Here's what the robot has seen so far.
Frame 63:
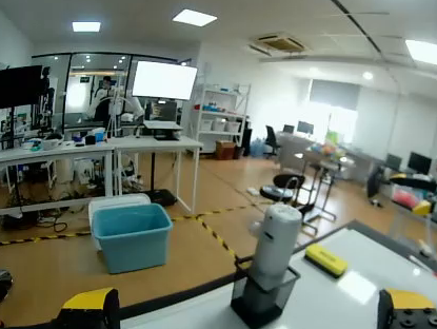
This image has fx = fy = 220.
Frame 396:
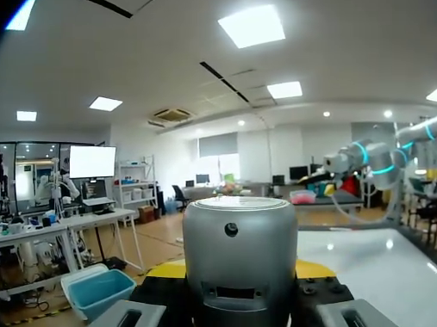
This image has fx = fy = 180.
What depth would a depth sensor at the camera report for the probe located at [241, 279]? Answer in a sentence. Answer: The camera is separated from the probe located at [241, 279] by 0.06 metres.
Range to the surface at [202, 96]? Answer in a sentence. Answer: The surface at [202, 96] sits 3.50 metres from the camera.
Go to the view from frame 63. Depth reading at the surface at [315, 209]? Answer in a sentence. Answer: The scene depth at the surface at [315, 209] is 2.72 metres.
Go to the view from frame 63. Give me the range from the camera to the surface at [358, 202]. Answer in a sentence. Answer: In camera coordinates, the surface at [358, 202] has a depth of 3.36 metres.
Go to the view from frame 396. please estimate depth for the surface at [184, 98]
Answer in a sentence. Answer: The picture puts the surface at [184, 98] at a depth of 3.44 metres.
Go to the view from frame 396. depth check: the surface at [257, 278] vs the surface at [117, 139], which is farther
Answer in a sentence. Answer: Comparing the surface at [117, 139] and the surface at [257, 278], the more distant object is the surface at [117, 139].
